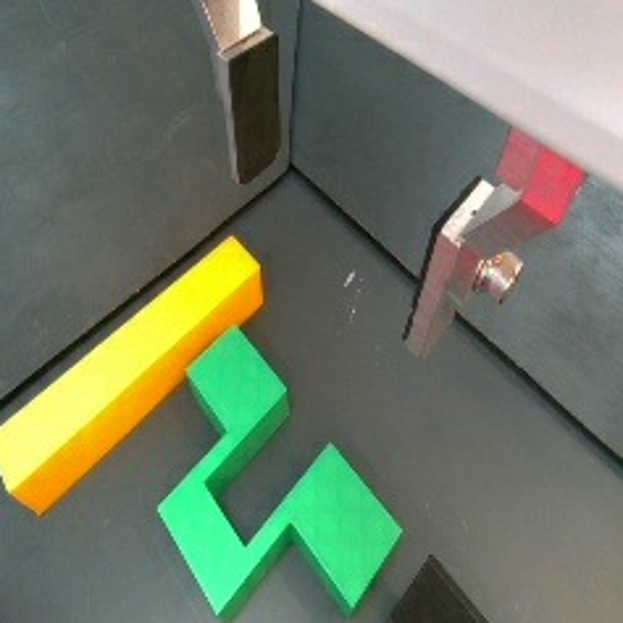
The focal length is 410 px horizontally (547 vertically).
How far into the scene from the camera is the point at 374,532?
0.242 meters

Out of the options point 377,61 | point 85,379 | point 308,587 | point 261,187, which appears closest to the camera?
point 308,587

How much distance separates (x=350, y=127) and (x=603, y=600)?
1.095 feet

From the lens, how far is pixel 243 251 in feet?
1.098

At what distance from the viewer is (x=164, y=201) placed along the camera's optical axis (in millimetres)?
361

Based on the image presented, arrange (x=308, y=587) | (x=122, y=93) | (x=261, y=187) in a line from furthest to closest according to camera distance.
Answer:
(x=261, y=187) → (x=122, y=93) → (x=308, y=587)

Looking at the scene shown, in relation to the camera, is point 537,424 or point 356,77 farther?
point 356,77

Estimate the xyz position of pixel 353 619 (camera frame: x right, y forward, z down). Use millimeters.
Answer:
(26, 248, 141)

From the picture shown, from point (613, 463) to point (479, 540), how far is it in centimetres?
11.4

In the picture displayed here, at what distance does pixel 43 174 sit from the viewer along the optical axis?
0.310 meters

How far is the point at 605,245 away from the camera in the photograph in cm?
28.7

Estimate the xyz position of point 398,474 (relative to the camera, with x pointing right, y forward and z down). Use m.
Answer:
(0.061, 0.290, 0.086)

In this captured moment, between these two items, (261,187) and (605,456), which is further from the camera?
(261,187)

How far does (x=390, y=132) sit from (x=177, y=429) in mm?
262

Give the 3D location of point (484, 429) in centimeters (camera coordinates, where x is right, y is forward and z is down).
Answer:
(12.9, 30.7, 6.6)

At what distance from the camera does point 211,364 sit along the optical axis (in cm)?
29.3

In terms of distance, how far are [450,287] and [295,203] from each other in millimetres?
311

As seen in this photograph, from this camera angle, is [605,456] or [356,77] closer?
[605,456]

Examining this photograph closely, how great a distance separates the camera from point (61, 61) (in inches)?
11.81

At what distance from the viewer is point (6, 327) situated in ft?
0.987

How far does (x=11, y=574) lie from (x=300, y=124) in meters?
0.369

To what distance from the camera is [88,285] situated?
33.0 centimetres

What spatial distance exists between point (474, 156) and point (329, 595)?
0.265 metres
